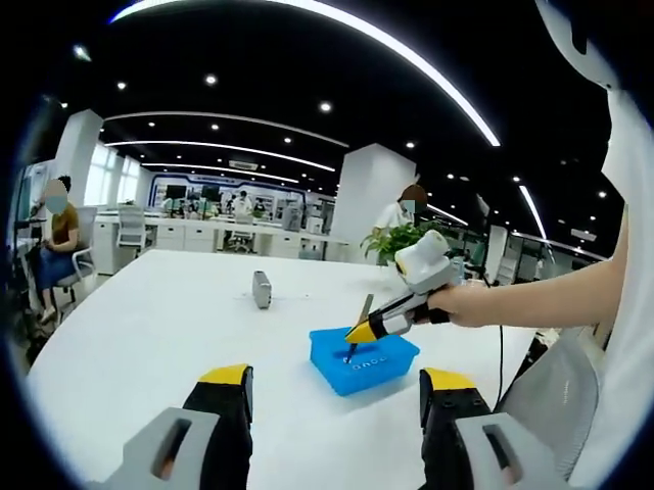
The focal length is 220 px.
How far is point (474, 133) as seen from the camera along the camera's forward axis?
2.081 metres

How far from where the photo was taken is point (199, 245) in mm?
2165

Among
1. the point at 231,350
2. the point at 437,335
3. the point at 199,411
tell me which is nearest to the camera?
the point at 199,411

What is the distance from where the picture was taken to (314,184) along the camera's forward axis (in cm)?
523.5

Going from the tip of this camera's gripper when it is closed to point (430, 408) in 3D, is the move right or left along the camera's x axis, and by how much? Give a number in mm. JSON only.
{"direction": "right", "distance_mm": 37}

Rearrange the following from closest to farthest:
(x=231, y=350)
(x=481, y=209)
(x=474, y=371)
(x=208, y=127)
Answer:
(x=231, y=350) < (x=474, y=371) < (x=481, y=209) < (x=208, y=127)

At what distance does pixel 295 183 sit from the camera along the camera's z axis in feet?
17.115

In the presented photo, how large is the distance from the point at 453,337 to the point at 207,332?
0.609 metres

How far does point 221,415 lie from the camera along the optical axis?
54 millimetres

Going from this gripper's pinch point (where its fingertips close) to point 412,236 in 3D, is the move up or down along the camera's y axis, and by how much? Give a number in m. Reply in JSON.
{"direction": "up", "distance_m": 0.173}

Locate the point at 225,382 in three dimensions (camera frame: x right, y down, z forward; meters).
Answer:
(-0.052, 0.053, 0.078)

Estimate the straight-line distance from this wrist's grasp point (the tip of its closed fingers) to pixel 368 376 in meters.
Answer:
0.203

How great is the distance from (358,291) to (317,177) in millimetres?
4940

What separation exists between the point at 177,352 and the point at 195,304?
0.654 feet

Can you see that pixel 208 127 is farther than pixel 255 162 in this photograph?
No

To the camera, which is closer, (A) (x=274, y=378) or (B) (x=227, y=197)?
(A) (x=274, y=378)

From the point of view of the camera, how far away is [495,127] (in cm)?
168.1

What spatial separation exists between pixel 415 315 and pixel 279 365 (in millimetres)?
229

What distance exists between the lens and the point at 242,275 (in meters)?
0.745

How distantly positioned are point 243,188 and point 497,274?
6.995 m

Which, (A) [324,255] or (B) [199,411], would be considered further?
(A) [324,255]

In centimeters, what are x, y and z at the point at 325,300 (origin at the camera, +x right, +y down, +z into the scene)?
(-4.6, 11.0, 66.3)

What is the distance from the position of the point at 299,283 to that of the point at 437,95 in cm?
247.6

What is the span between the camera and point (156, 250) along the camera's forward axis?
2.532 ft

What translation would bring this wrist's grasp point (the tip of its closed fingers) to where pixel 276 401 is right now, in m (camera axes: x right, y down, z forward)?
(-0.089, 0.125, 0.124)

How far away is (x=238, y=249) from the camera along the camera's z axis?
14.910ft

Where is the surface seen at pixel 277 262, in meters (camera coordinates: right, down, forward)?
(-0.312, -0.012, 1.041)
